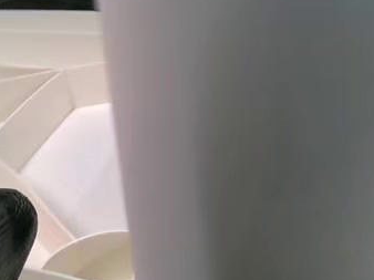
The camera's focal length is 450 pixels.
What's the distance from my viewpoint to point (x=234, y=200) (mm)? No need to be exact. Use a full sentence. The distance from the camera to point (x=234, y=200) comes out to 59 mm.
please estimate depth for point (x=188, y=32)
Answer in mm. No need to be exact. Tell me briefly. Point (x=188, y=32) is at a depth of 49 mm.
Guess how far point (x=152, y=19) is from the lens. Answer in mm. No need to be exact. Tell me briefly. From the lens, point (x=152, y=19) is about 49 mm away.
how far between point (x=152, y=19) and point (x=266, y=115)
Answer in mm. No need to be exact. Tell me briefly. Straight-line distance, point (x=152, y=19) to point (x=266, y=115): 17 mm.
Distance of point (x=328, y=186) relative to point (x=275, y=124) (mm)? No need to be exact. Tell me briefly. The straight-line distance between point (x=275, y=124) and point (x=328, y=186) is 11 mm.
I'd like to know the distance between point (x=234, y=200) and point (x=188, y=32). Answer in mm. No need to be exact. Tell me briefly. Point (x=234, y=200) and point (x=188, y=32) are 22 mm apart.
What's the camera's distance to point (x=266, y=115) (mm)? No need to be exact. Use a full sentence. From the viewpoint of this photo, point (x=266, y=115) is 52 mm away.
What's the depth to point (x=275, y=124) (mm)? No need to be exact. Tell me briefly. The camera is separated from point (x=275, y=124) by 53 mm.
